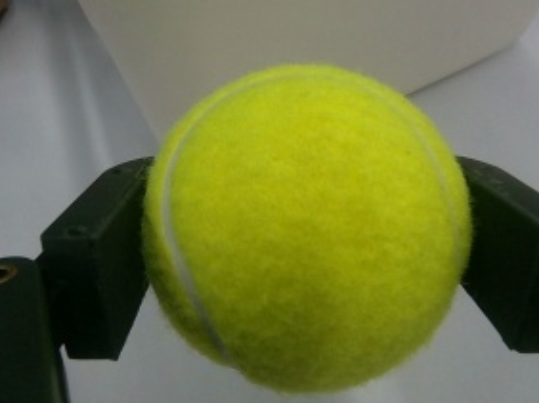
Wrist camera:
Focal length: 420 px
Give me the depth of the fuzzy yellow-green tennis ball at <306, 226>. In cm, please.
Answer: I'd estimate 7.2 centimetres.
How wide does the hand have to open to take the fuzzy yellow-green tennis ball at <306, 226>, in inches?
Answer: About 2.6 inches.
